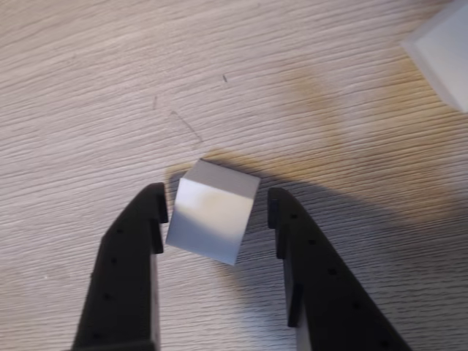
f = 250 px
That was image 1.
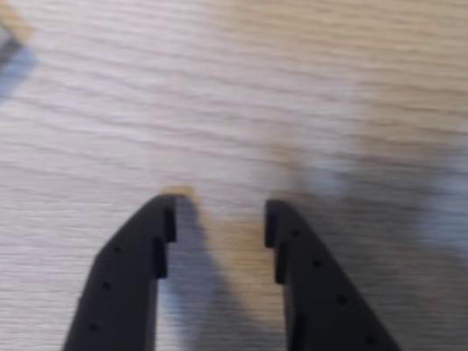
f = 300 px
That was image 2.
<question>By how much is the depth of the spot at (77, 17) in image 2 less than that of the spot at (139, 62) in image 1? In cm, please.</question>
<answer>2.3 cm.</answer>
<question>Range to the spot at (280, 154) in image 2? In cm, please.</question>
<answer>Approx. 10.2 cm.</answer>
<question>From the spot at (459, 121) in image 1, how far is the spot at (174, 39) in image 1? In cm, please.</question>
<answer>Approx. 12.5 cm.</answer>
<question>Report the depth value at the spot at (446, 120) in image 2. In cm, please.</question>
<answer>Approx. 10.2 cm.</answer>
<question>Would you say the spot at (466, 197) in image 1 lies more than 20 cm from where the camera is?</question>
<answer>No.</answer>
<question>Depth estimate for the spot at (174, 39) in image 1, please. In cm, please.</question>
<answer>Approx. 11.0 cm.</answer>
